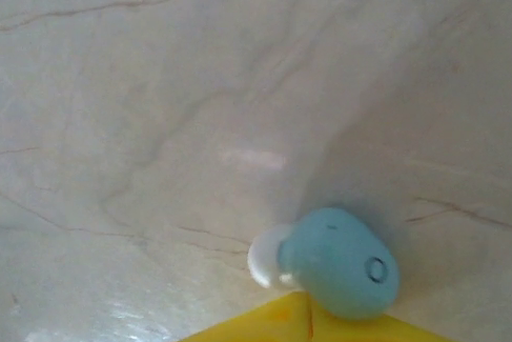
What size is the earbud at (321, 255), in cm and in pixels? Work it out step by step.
True span ≈ 2.8 cm
Edge pixels: (265, 233), (398, 286)
Apparent span = √((398 − 265)² + (286 − 233)²) = 143 px
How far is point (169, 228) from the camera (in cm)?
9.5
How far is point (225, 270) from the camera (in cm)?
9.6
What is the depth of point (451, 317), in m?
0.08
